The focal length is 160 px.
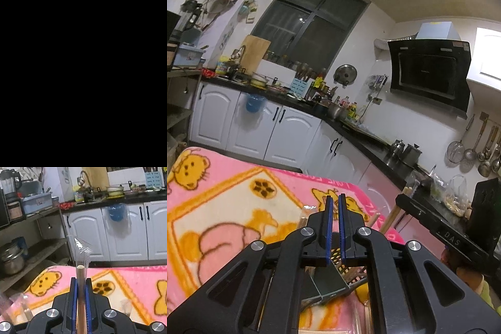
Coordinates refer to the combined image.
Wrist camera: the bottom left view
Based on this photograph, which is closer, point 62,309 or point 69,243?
point 62,309

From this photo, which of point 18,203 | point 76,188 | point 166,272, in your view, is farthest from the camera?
point 76,188

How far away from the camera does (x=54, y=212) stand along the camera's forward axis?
159.0 centimetres

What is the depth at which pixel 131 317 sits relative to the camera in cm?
36.0

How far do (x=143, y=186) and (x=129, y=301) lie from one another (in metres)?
1.450

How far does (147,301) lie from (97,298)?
0.362 m

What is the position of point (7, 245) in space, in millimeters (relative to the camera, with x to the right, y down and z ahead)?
(-602, -39, 1119)

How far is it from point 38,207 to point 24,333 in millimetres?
1419

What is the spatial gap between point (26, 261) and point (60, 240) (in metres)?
0.487

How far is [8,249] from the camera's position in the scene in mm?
1026

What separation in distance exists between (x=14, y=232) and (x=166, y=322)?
151.3 centimetres

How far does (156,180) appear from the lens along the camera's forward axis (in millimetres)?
1544

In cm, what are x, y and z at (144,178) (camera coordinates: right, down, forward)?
(74.1, -86.0, 160.4)

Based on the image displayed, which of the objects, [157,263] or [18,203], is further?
[157,263]

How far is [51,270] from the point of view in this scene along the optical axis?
2.226 feet

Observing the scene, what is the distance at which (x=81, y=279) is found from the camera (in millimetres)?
113

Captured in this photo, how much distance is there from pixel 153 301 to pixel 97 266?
1.358 metres

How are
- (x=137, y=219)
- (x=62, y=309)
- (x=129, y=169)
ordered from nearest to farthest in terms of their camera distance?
1. (x=62, y=309)
2. (x=137, y=219)
3. (x=129, y=169)

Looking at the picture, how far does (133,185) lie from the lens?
1.616m

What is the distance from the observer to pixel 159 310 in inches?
13.78

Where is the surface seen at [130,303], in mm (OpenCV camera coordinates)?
(133, 153, 408)

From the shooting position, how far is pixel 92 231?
157.5cm

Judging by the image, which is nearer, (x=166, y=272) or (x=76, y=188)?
(x=166, y=272)
